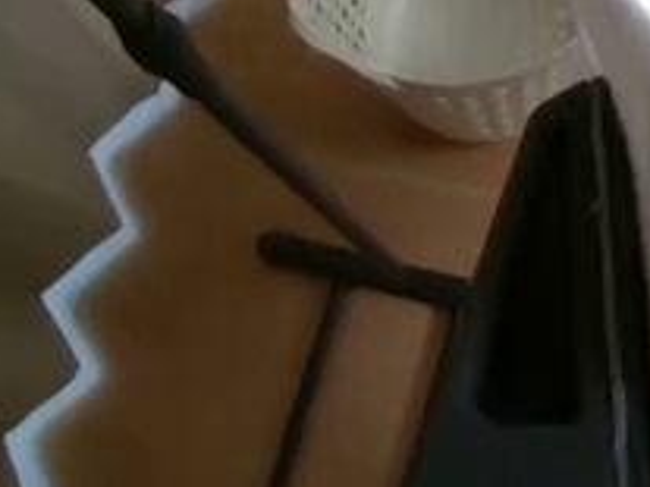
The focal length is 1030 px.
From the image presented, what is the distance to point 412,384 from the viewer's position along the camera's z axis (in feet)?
4.35

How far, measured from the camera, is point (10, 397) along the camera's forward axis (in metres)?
1.40

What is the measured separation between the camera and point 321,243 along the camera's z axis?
140.4cm

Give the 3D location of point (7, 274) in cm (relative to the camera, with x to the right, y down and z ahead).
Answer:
(-35.4, 3.3, 130.4)

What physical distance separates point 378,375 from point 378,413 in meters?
0.05

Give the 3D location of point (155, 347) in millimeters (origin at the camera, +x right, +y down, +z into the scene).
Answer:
(-213, 135, 1458)

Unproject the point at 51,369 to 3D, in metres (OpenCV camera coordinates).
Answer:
(-0.341, 0.160, 1.464)

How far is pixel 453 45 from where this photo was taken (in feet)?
4.55

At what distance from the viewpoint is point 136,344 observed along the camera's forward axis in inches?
57.69

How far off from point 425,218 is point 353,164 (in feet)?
0.43

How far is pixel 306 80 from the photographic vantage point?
4.896 feet

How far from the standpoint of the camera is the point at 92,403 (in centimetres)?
146.2

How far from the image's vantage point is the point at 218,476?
4.550ft

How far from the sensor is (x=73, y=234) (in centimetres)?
141.1
